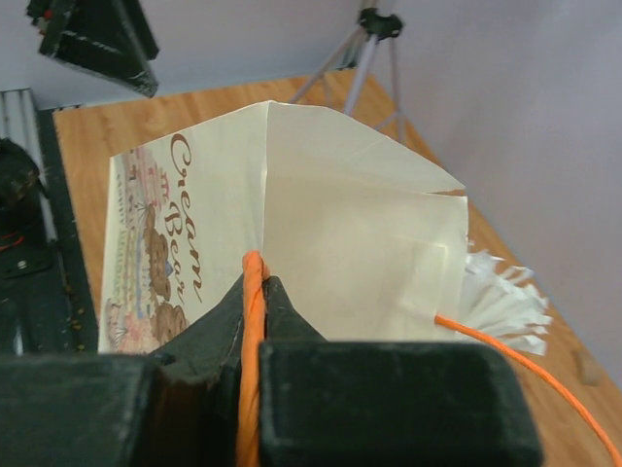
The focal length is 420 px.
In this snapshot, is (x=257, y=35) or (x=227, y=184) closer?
(x=227, y=184)

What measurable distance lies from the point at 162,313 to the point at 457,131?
0.759 meters

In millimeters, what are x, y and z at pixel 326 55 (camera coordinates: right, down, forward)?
(35, -435, 1022)

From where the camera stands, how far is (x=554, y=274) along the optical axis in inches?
29.11

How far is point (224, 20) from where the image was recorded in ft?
2.725

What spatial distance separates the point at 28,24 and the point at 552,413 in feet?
3.451

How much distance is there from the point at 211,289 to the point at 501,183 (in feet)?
2.396

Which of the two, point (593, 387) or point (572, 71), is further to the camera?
point (593, 387)

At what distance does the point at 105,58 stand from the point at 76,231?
0.410 m

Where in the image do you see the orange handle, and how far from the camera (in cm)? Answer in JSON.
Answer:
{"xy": [252, 293], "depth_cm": 11.8}

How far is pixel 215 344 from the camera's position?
8.3cm

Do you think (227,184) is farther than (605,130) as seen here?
No

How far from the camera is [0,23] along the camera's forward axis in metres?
0.656

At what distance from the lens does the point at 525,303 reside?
0.451 meters

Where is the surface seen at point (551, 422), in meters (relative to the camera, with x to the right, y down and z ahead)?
(0.348, 0.275, 0.632)

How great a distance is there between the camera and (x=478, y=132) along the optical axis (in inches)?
31.51

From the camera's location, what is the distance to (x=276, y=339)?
0.087 metres

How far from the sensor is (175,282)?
0.209 meters
